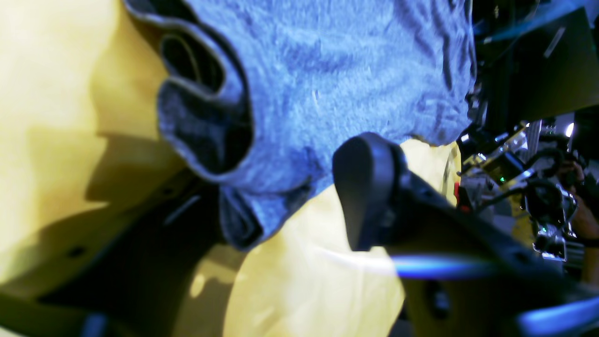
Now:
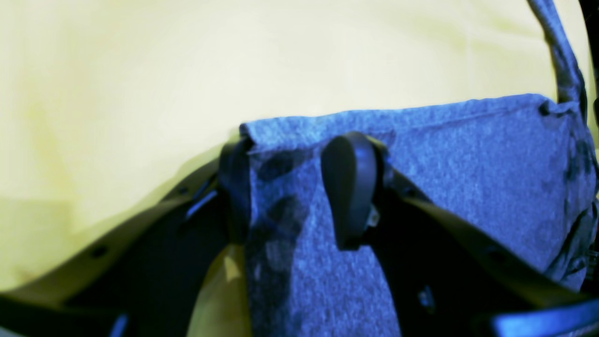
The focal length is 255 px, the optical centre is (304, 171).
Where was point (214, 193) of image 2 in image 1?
on the gripper
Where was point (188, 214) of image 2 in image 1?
on the gripper
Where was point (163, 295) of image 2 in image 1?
on the gripper
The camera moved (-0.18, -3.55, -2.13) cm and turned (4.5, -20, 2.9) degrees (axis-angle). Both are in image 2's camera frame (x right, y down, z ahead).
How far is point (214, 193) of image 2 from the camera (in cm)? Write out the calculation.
Match in image 1: it moves with the camera, so can't triangulate
Estimated depth ≈ 8.5 cm
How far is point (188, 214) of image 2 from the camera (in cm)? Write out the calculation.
Match in image 1: it moves with the camera, so can't triangulate
Estimated depth ≈ 7.4 cm
